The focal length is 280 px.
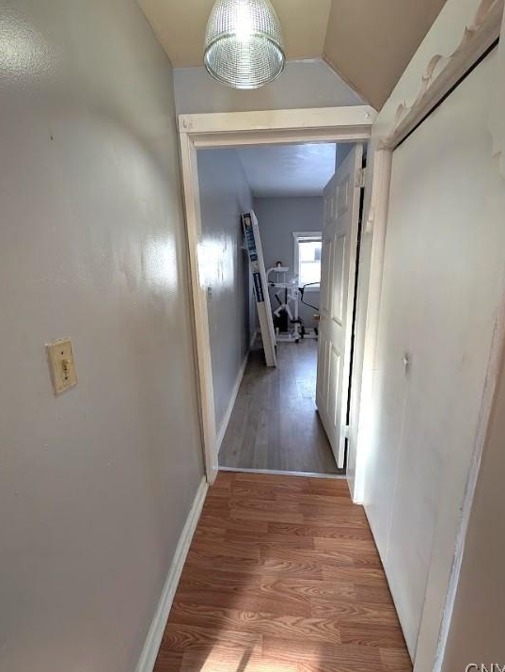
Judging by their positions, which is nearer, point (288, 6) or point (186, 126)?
point (288, 6)

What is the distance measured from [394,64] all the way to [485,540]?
154cm

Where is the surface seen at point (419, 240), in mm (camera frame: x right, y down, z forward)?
(590, -337, 970)

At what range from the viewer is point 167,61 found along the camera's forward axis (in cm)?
131

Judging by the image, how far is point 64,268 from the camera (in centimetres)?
67

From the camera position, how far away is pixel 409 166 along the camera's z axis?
3.43 feet

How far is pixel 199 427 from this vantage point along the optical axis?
1777 millimetres

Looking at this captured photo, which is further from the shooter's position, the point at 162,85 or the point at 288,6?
the point at 162,85

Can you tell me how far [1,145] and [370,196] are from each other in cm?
134

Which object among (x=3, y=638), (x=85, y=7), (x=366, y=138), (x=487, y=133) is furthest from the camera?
(x=366, y=138)

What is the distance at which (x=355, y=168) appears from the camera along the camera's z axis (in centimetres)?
150

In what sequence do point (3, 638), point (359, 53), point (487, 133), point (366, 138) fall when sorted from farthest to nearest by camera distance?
1. point (366, 138)
2. point (359, 53)
3. point (487, 133)
4. point (3, 638)

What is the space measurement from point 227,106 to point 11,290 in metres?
1.37

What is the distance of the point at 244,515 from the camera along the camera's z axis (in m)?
1.68

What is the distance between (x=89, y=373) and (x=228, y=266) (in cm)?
232

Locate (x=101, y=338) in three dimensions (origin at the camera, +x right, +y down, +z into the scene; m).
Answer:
(-0.43, 0.01, 0.81)

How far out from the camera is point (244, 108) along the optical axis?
1360 mm

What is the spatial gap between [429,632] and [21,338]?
4.42 ft

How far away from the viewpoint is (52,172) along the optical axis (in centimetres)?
64

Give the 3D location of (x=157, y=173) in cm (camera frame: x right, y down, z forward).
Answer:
(-41, -69, 120)

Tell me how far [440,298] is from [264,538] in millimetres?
1484

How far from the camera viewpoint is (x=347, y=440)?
6.20 ft

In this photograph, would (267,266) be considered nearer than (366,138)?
No
